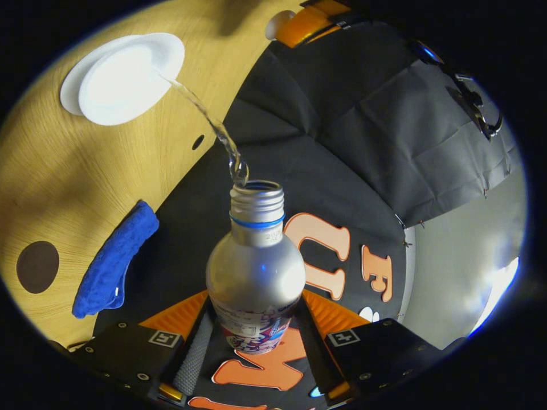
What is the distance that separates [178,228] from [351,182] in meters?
0.755

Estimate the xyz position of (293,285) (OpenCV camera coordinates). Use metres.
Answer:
(0.011, 0.046, 0.084)

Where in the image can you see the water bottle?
(256, 267)

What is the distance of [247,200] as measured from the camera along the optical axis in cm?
7.7

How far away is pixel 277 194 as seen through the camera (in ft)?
0.263

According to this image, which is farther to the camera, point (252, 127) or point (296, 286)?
point (252, 127)

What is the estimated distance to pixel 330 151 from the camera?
2.624 ft

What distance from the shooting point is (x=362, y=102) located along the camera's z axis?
58.5 centimetres

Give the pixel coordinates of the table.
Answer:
(74, 176)

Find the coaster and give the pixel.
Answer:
(37, 266)

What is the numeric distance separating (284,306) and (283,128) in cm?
77.1

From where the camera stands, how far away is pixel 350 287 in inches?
22.84

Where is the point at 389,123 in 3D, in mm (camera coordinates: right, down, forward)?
(518, -403, 605)

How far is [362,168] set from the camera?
0.835 m

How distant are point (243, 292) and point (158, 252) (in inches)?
16.29

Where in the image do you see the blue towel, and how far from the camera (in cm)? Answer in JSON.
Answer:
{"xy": [114, 262], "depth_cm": 21.0}

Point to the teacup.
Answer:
[123,85]

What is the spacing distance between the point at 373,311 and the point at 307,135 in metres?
0.956

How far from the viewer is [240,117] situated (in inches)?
26.15

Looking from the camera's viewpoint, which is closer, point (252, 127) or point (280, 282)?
point (280, 282)

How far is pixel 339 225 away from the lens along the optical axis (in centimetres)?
69.7

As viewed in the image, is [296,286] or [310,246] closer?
[296,286]
